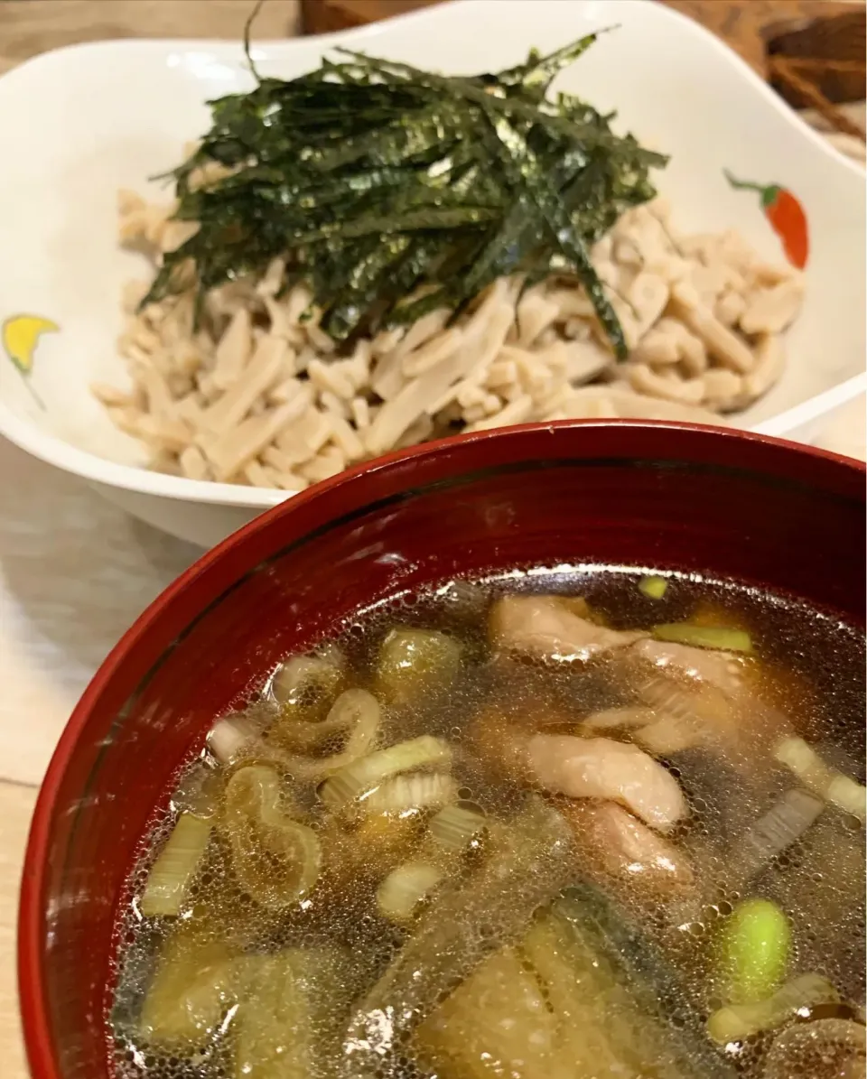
Can I get the width of the sliced green onion seen at x=268, y=840? Tell me briefly.
The sliced green onion seen at x=268, y=840 measures 0.4 inches across.
For the log: distance between the sliced green onion seen at x=268, y=840 and the pile of soba noodle seen at x=438, y=364? Answer in a sentence.
As the crow flies, the sliced green onion seen at x=268, y=840 to the pile of soba noodle seen at x=438, y=364 is 3.9 inches.
From the camera, how far is the sliced green onion seen at x=268, y=840? Answer in a sentence.
The distance from the camera to the sliced green onion seen at x=268, y=840 is 8.4 inches.
The pile of soba noodle seen at x=438, y=364 and the chicken piece seen at x=607, y=776: which one is nearer to the camera? Answer in a sentence.
Of the pile of soba noodle seen at x=438, y=364 and the chicken piece seen at x=607, y=776, the shallower in depth is the chicken piece.
